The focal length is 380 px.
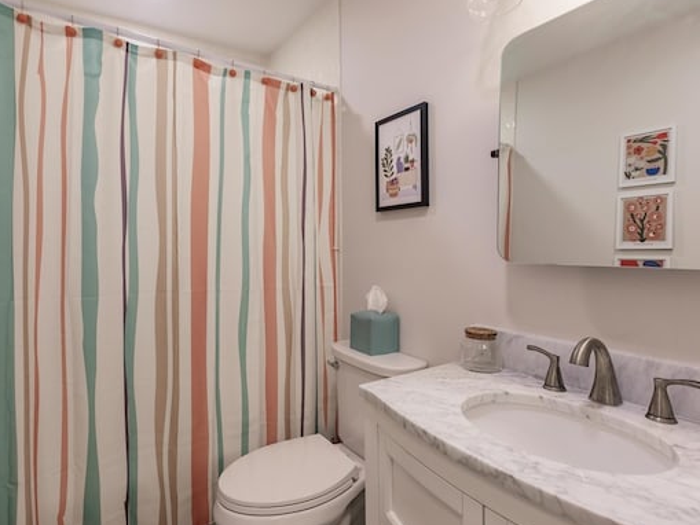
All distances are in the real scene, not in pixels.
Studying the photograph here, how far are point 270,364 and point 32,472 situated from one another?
0.85 meters

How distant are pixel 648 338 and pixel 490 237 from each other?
1.48 feet

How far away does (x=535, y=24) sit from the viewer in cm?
107

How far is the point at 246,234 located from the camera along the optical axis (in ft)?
4.98

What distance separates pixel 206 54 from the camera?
141 cm

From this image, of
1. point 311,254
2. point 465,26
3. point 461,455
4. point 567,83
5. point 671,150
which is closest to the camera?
point 461,455

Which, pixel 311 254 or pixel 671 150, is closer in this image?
pixel 671 150

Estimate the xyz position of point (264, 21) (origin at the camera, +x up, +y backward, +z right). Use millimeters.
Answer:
(1290, -1983, -466)

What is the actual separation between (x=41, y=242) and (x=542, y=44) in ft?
5.14

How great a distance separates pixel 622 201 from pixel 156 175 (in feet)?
4.58

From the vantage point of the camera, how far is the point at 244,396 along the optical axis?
1.51m

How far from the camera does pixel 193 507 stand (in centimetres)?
138

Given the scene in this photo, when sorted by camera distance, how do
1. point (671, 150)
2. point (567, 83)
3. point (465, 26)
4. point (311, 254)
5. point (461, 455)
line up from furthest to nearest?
1. point (311, 254)
2. point (465, 26)
3. point (567, 83)
4. point (671, 150)
5. point (461, 455)

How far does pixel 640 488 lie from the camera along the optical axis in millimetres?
585

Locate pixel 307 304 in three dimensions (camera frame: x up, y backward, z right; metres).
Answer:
(-0.19, -1.68, -0.20)

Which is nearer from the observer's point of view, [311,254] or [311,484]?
[311,484]

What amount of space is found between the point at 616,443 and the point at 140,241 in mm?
1445

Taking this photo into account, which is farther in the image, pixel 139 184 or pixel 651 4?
pixel 139 184

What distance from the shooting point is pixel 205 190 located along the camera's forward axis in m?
1.42

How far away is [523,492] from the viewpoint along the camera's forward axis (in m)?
0.59

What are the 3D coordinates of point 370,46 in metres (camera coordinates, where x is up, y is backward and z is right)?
(0.92, -1.62, 0.08)

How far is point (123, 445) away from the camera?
1246 mm

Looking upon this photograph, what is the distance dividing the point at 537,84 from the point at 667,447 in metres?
0.89
